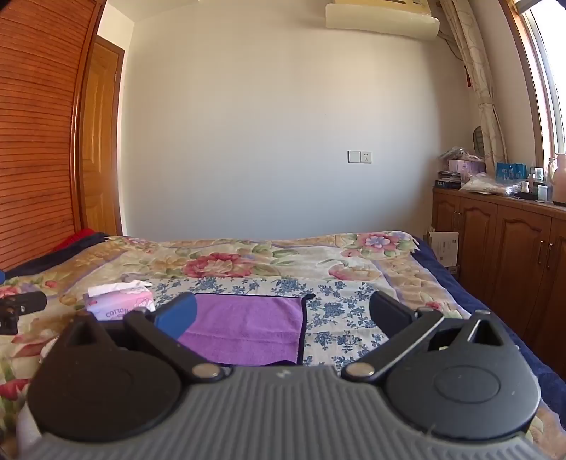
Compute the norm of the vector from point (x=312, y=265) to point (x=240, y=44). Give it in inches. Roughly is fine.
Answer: 68 inches
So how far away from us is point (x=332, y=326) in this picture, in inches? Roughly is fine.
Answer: 18 inches
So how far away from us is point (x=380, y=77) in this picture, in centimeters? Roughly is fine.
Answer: 157 centimeters
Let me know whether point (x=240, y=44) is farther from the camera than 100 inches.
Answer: no
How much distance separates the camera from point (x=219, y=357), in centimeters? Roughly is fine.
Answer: 37 centimeters
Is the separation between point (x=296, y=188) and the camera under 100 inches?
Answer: yes
